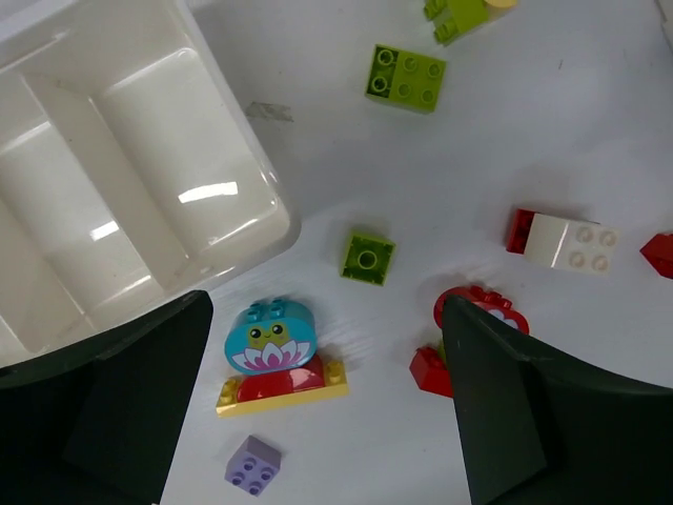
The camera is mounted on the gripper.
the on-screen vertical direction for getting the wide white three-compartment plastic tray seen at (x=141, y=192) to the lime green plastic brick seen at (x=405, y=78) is up
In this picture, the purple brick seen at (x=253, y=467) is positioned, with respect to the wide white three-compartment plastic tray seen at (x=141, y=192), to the right.
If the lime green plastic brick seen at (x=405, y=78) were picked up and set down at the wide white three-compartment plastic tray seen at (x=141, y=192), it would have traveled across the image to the left.
